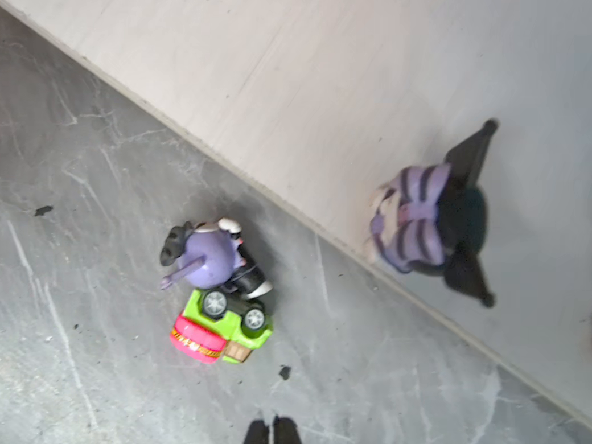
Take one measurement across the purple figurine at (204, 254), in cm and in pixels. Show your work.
Actual size ≈ 4.7 cm
Edges: (162, 249), (254, 260)
Apparent size = √((254 − 162)² + (260 − 249)²) = 93 px
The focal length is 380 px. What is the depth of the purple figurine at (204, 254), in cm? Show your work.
Depth = focal length × actual size ÷ apparent size = 380 × 4.7 ÷ 93 = 19.2 cm
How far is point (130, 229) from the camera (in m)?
0.23
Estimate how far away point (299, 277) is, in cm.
23.0
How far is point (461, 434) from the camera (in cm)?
22.9
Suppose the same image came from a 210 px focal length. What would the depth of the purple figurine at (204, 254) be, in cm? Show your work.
Depth = focal length × actual size ÷ apparent size = 210 × 4.7 ÷ 93 = 10.6 cm
